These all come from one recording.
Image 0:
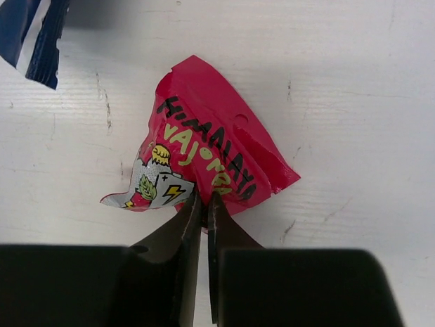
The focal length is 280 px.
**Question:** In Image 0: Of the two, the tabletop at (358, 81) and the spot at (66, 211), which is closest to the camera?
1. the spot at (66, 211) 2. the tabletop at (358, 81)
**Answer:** 2

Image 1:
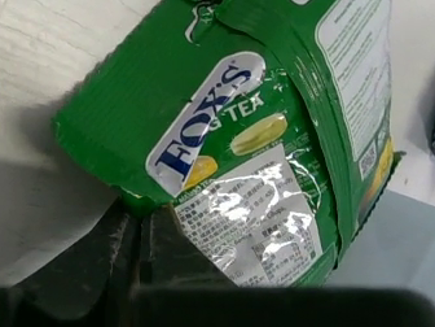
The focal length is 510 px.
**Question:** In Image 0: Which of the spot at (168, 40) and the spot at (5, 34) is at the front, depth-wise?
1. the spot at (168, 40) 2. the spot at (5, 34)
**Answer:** 2

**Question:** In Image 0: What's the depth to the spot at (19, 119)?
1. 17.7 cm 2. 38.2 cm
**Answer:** 1

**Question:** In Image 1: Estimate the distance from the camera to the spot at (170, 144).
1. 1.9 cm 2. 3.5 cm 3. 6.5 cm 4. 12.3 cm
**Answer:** 4

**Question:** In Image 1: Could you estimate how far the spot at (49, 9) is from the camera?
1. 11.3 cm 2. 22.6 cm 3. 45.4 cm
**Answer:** 1

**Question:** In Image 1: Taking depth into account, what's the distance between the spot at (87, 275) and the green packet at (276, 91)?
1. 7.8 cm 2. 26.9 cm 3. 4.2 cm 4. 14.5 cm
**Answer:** 1

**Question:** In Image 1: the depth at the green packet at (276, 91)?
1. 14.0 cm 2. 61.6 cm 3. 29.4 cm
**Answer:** 1

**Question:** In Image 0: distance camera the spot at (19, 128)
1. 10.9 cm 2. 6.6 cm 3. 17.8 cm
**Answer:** 3

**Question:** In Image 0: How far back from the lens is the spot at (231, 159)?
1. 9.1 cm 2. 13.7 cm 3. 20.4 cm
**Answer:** 2

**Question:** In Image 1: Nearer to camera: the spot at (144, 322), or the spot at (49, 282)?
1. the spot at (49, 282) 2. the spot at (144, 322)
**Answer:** 2

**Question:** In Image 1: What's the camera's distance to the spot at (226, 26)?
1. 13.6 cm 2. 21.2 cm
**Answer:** 1

